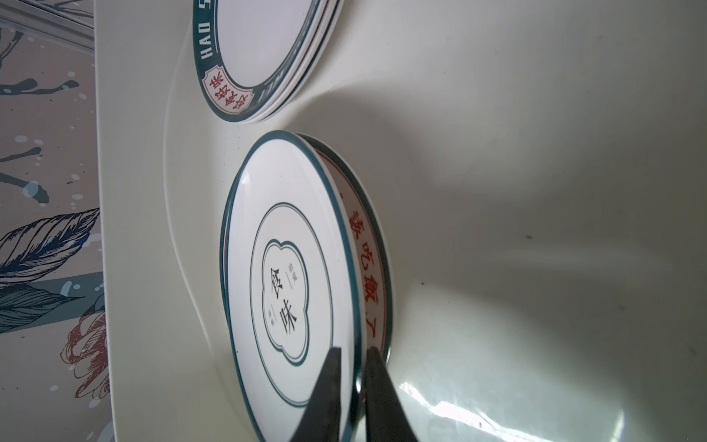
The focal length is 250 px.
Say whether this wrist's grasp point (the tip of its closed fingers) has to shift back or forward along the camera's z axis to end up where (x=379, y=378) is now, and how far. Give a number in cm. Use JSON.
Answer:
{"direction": "back", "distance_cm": 1.9}

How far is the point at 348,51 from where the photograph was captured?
0.450 feet

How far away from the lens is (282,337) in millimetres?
163

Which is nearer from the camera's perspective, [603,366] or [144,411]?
[603,366]

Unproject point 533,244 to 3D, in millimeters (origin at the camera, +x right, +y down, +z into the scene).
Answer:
(67, 10, 91)

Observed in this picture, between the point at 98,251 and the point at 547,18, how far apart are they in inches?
31.58

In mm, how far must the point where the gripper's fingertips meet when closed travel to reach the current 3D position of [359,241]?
42

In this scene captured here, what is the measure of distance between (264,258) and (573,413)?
0.169 meters

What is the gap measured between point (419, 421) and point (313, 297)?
0.078 metres

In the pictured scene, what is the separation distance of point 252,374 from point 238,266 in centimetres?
7.5

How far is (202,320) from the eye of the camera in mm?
230

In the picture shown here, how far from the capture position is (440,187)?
4.28 inches

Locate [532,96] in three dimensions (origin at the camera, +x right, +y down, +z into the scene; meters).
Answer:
(0.063, -0.040, 0.087)

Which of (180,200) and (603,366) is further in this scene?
(180,200)

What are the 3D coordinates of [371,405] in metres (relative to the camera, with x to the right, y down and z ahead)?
(0.005, 0.048, 0.067)

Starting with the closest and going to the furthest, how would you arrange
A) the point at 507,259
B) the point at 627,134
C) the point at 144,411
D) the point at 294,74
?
the point at 627,134 < the point at 507,259 < the point at 294,74 < the point at 144,411

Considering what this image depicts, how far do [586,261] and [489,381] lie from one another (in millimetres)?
58

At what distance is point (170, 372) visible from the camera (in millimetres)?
209

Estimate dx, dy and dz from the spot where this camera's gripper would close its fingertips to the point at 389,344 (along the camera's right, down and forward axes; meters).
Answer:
(0.018, 0.004, 0.019)

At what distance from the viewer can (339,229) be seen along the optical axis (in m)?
0.096

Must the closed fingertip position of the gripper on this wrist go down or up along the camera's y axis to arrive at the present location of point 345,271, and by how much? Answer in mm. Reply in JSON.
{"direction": "up", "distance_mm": 32}

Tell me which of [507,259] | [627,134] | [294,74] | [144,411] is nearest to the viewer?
[627,134]

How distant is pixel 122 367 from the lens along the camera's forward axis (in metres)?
0.191

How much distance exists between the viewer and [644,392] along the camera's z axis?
0.077 metres

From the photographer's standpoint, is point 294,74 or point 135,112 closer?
point 294,74

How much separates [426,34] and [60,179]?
0.746 m

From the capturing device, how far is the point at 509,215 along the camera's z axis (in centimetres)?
9.5
